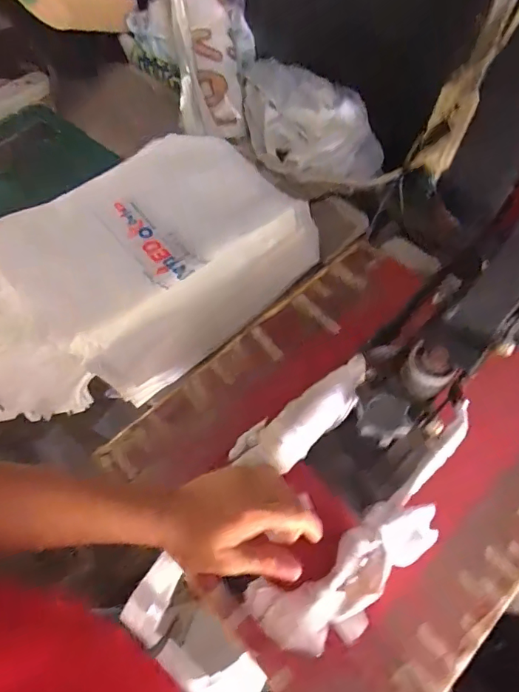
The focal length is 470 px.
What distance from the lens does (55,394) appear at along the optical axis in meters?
0.715

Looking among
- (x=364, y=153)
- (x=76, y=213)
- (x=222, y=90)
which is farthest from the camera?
(x=222, y=90)

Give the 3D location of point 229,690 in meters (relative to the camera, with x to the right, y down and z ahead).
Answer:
(-0.031, 0.351, 0.482)

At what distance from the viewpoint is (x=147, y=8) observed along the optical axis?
3.632 feet

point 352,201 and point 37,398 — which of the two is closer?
point 37,398

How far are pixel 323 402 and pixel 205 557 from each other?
0.594 ft

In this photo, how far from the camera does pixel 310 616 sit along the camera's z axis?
16.55 inches

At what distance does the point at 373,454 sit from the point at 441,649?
18.4 cm

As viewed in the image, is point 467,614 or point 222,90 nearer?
point 467,614

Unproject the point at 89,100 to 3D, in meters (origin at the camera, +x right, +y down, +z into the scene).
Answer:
(-0.389, -0.561, 1.079)

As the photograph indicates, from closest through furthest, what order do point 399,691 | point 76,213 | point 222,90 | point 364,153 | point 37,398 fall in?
point 399,691 < point 37,398 < point 76,213 < point 364,153 < point 222,90

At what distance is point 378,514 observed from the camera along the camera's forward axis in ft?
1.456

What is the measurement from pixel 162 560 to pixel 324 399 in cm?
25.4

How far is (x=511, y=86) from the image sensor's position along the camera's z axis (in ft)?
2.490

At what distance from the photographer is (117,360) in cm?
65.7

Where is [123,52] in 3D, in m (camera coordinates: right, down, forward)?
(-0.337, -0.728, 1.174)

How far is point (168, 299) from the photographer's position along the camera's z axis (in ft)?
2.331

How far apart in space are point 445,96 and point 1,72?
1114mm

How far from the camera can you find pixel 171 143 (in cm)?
86.3

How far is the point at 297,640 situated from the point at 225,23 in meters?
1.072

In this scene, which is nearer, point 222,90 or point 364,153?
point 364,153

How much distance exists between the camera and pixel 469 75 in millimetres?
719

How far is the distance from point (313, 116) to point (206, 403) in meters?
0.635
